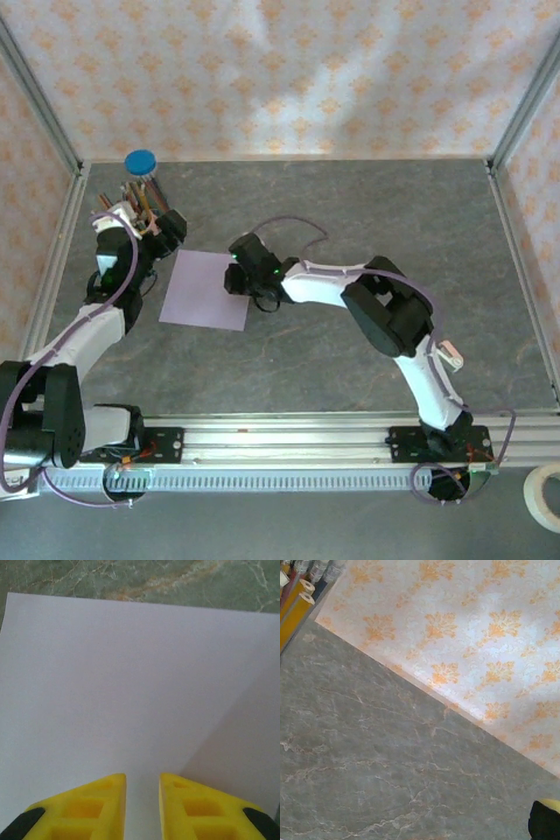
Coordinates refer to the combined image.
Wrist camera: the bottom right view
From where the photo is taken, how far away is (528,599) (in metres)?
0.46

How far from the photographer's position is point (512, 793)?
556mm

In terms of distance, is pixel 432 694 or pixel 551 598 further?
pixel 432 694

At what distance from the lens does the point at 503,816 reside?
493mm

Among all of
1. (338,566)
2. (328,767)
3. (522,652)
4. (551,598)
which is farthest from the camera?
(522,652)

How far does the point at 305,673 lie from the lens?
362mm

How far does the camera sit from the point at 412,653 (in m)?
0.51

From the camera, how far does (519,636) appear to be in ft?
1.66

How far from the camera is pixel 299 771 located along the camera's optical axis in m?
0.28

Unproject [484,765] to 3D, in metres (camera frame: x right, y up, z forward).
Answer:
(0.109, -0.112, 0.541)

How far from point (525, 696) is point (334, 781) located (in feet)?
1.34

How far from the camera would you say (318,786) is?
0.29 meters

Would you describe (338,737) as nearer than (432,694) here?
Yes

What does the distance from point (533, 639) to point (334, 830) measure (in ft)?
1.34

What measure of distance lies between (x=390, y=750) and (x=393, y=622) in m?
0.20

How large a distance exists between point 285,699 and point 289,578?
18.2cm

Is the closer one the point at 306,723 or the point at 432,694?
the point at 306,723

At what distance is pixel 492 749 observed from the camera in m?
0.60

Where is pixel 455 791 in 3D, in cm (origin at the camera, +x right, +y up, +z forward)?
(4.9, -12.9, 44.2)

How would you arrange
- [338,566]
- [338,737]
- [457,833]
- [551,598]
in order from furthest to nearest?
[551,598] > [457,833] > [338,737] > [338,566]

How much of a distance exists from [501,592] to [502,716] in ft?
0.85

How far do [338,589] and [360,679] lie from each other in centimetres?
13.3

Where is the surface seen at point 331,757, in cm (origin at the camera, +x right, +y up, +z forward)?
(-9.5, -6.2, 32.0)
